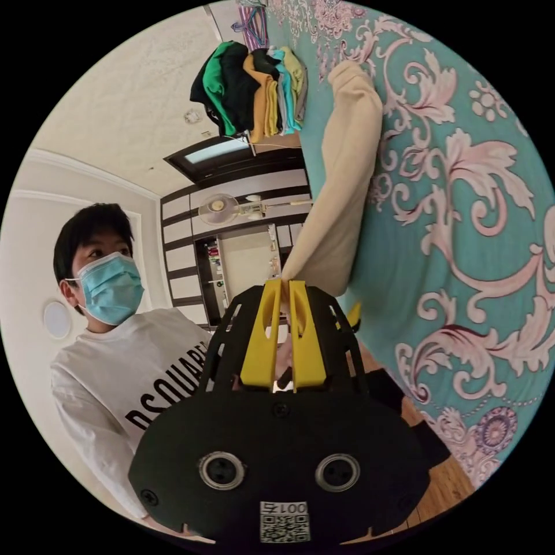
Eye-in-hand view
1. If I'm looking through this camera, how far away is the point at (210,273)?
The depth is 279.7 cm.
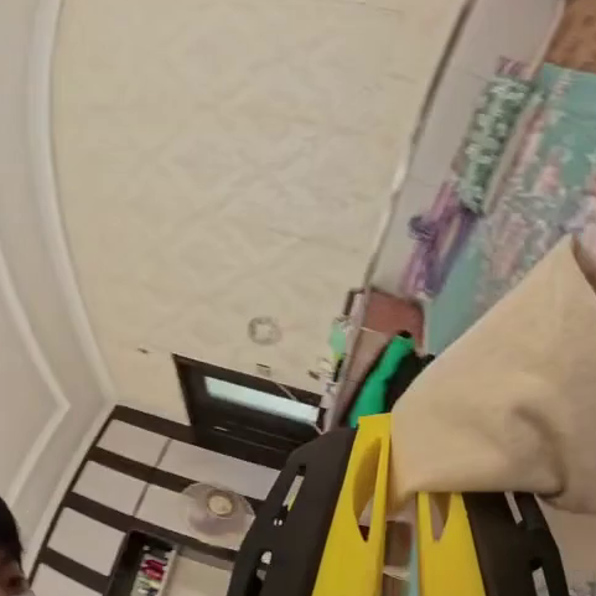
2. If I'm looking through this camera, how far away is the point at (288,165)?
The depth is 162.3 cm.
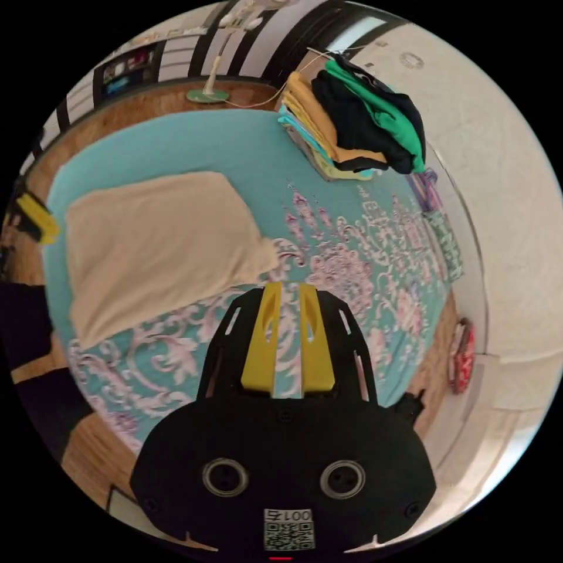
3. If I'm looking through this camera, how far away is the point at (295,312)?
The depth is 30.9 cm.
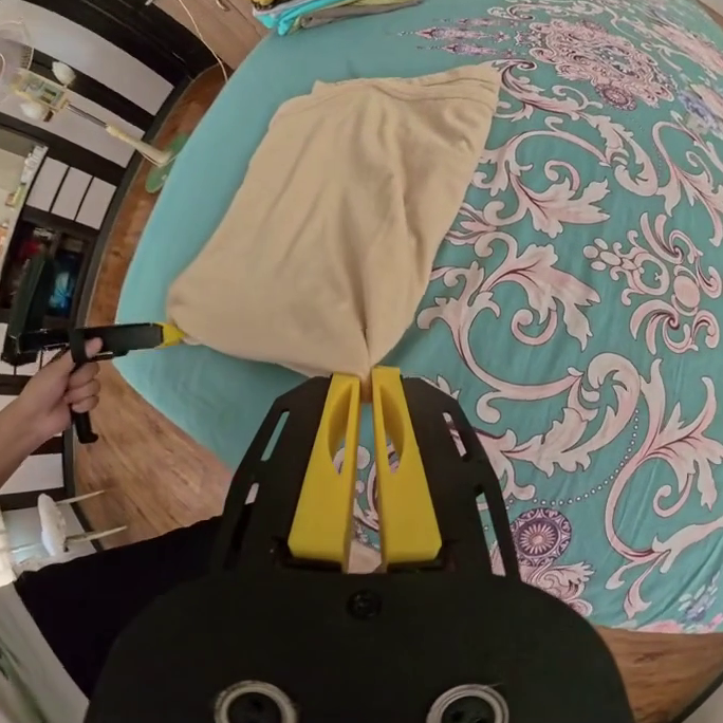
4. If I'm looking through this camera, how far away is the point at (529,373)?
The depth is 18.3 cm.
